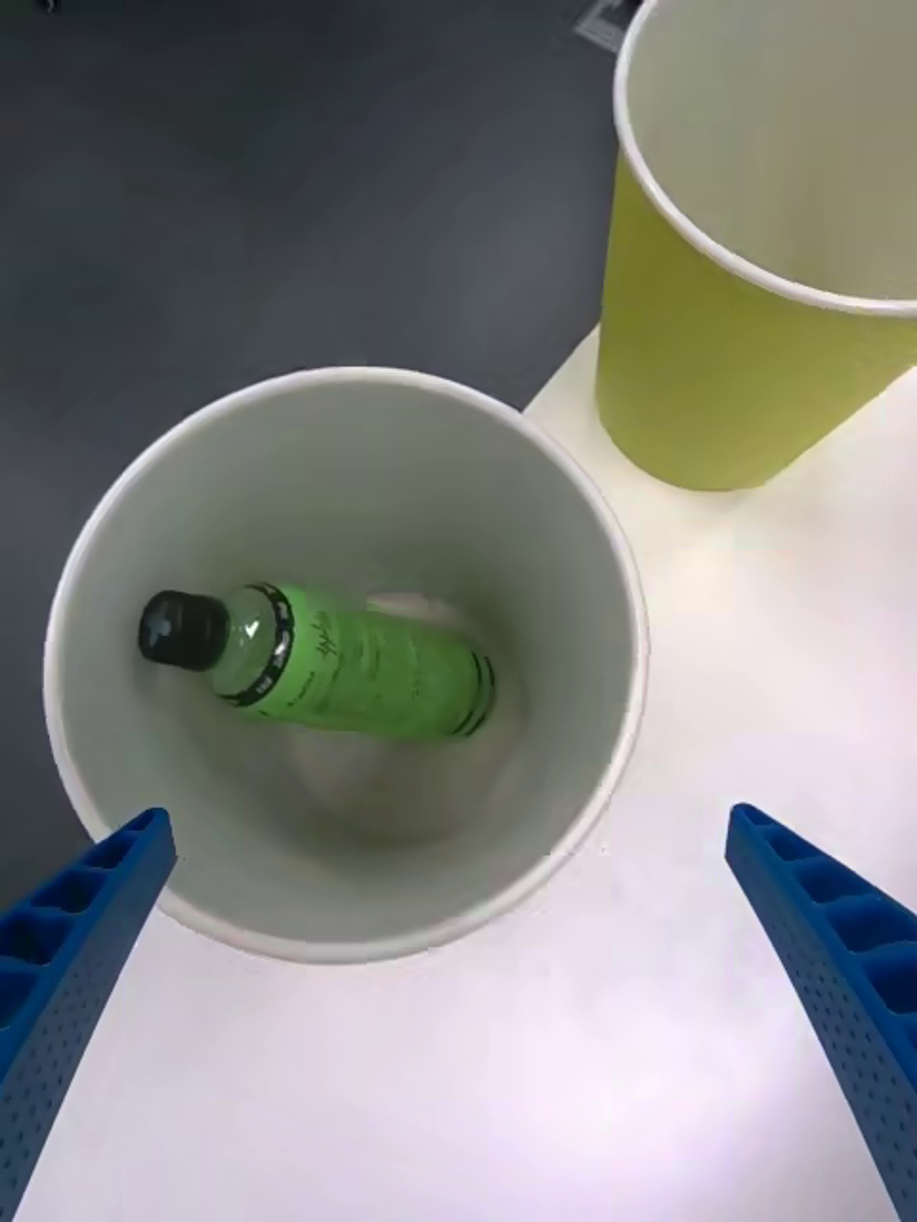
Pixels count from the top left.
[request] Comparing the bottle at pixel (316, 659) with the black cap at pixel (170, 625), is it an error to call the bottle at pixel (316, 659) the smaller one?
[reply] yes
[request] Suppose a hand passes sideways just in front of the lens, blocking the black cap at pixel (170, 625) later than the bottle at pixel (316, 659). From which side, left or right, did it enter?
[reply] right
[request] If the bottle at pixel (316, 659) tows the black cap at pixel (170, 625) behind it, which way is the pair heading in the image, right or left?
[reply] right
